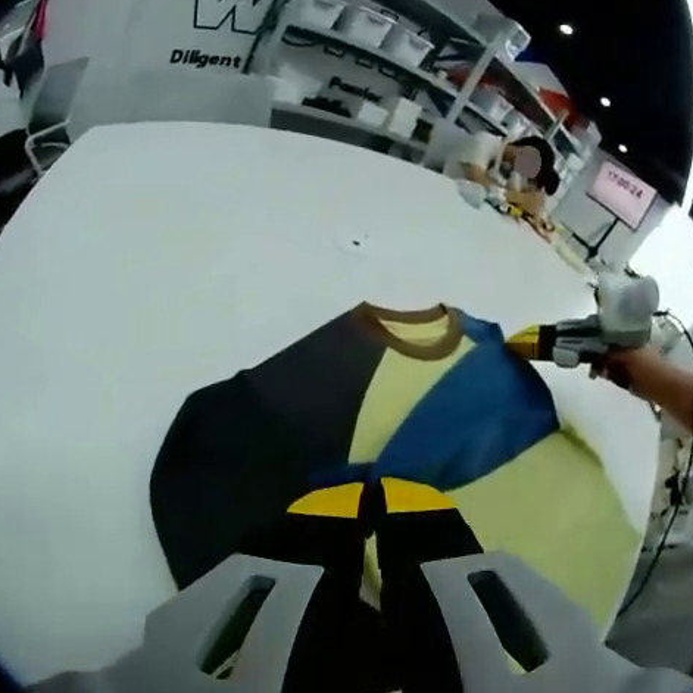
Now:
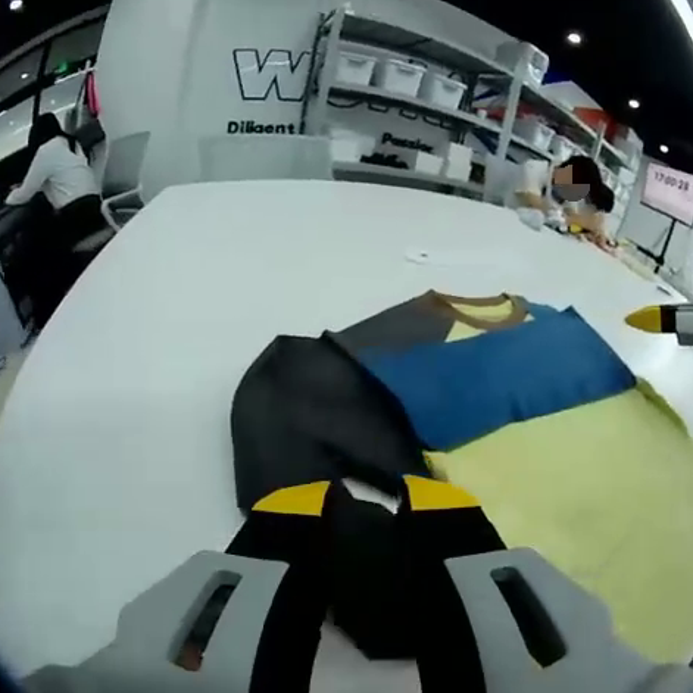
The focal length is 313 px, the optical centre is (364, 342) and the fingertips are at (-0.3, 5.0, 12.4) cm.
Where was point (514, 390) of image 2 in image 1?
[444, 442]
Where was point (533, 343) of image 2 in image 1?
[467, 379]
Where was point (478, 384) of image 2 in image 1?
[408, 435]
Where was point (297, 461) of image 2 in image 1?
[224, 532]
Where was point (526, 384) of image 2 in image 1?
[456, 434]
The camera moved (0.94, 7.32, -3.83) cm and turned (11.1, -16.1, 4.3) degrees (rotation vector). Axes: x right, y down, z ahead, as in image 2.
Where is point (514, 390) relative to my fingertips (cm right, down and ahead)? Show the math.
Same point in image 1: (444, 442)
Lens distortion: large, but it has little effect on this depth
With the camera's turn undone = (444, 442) rotated by (-11.1, 16.1, -4.3) degrees = (574, 522)
Shift in y = 522 − 390 = 132 px
Pixels from centre = 522 − 342 = 180 px
Depth = (focal length × move down − pixels from centre × move ahead) ÷ shift = (313 × 7.32 − 180 × (-3.83)) ÷ 132 = (2291.16 − (-689.4)) ÷ 132 = 2980.56 ÷ 132 = 22.6 cm
Right of the camera ≈ 11.9 cm
Down from the camera ≈ 3.8 cm
From the fingertips = (right, down, depth) − fingertips = (11.9, 3.8, 22.6) − (-0.3, 5.0, 12.4) = (12.2, -1.2, 10.2) cm
Between the fingers? no
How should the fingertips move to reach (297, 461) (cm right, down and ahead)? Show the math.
Same point in image 1: (224, 532)
Lens distortion: too large to triangulate
Depth ≈ 14.4 cm
Right of the camera ≈ -3.3 cm
Down from the camera ≈ 5.8 cm
From the fingertips = (right, down, depth) − fingertips = (-3.3, 5.8, 14.4) − (-0.3, 5.0, 12.4) = (-3.0, 0.8, 2.0) cm
Between the fingers? no
